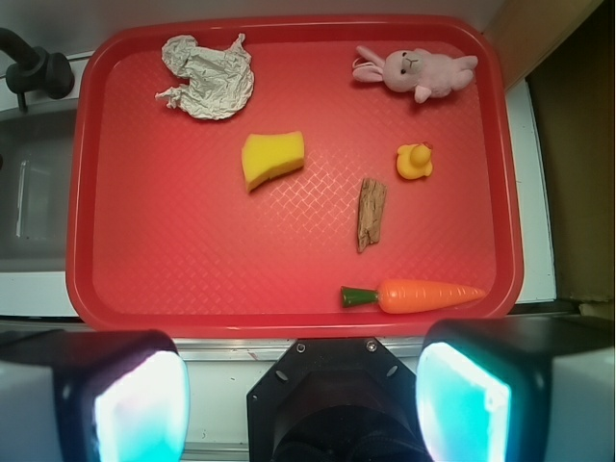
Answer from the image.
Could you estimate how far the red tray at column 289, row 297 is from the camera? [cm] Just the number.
28.6
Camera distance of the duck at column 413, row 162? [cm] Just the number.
28.2
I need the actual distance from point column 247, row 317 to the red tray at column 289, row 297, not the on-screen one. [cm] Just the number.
4.1
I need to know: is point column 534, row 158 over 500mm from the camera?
no
